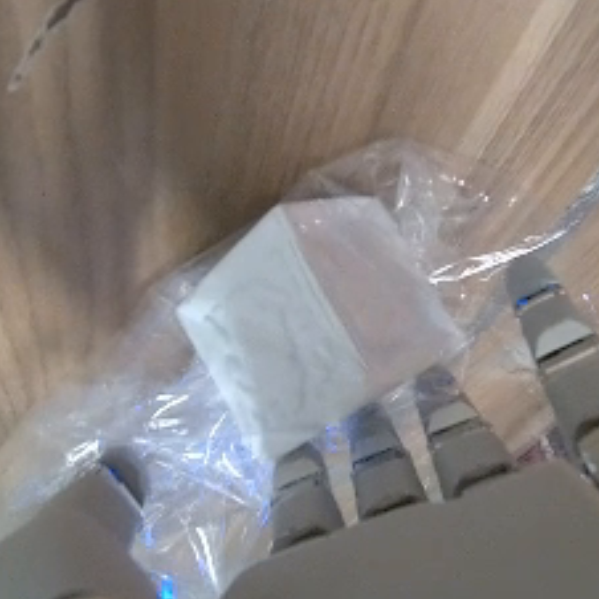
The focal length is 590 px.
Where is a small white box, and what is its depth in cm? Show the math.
Position in the image: (292, 324)
Endpoints: (262, 217), (362, 404)
Size in pixels = √((362 − 262)² + (404 − 217)²) = 212 px
Actual size ≈ 3.8 cm
Depth = focal length × actual size ÷ size in pixels = 590 × 3.8 ÷ 212 = 10.6 cm
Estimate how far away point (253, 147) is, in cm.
12.2
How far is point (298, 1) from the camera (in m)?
0.101
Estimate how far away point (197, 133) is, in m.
0.115
